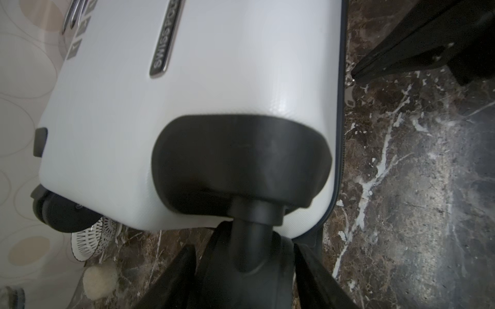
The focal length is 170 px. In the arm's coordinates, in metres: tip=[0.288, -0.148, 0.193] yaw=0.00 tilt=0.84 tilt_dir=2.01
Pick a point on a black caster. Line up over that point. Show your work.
Black caster: pixel (66, 216)
Spot straight below the gripper: (300, 222)
Error right in the picture ≈ -0.218 m
Error up in the picture ≈ 0.014 m
Picture right, in the arm's axes = (cos(yaw), sin(yaw)) = (cos(0.00), sin(0.00)) = (1.000, 0.000)
Picture up, in the arm's axes = (-sin(yaw), cos(yaw)) = (0.000, 1.000)
Move = error right × picture right + error up × picture up = -0.218 × (1.000, 0.000) + 0.014 × (0.000, 1.000) = (-0.218, 0.014) m
New position = tip + move = (0.288, -0.148) + (-0.218, 0.014) = (0.070, -0.134) m
Distance to move = √((-0.218)² + 0.014²) = 0.218 m
Already lined up (within 0.02 m)? 0.218 ≥ 0.02, so no
